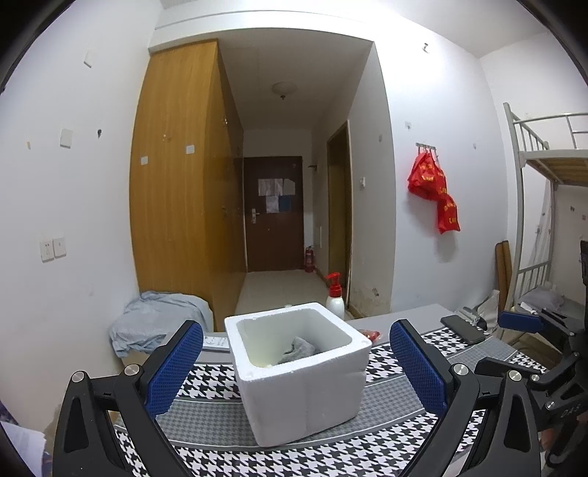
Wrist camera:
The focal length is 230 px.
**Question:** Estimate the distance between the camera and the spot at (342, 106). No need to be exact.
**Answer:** The camera sees the spot at (342, 106) at a depth of 211 centimeters.

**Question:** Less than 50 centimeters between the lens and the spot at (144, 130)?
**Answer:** no

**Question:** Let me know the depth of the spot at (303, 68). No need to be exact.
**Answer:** The z-distance from the camera to the spot at (303, 68) is 173 centimeters.

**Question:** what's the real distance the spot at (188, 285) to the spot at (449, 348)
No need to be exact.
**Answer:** Measured point to point, the spot at (188, 285) and the spot at (449, 348) are 151 centimeters apart.

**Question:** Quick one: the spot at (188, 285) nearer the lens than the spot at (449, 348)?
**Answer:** no

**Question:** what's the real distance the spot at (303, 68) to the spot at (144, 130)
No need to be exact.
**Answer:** The distance of the spot at (303, 68) from the spot at (144, 130) is about 165 centimeters.

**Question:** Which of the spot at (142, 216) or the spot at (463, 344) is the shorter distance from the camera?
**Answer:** In the depth comparison of the spot at (142, 216) and the spot at (463, 344), the closer one is the spot at (463, 344).

